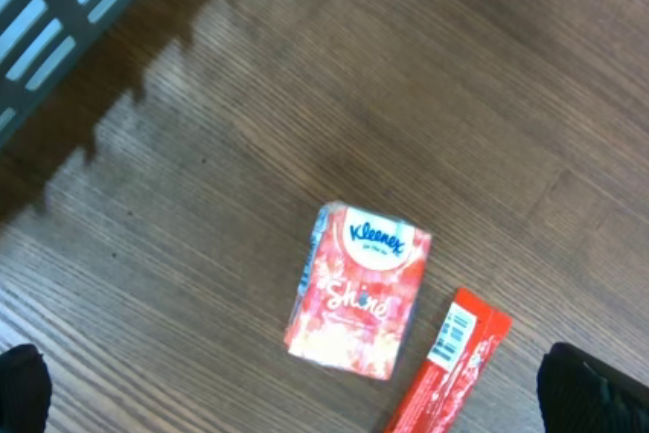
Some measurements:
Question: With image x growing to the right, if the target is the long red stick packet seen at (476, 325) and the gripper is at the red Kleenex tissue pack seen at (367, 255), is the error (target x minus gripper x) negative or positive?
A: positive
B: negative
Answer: A

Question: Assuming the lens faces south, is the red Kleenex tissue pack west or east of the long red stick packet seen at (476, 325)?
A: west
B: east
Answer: B

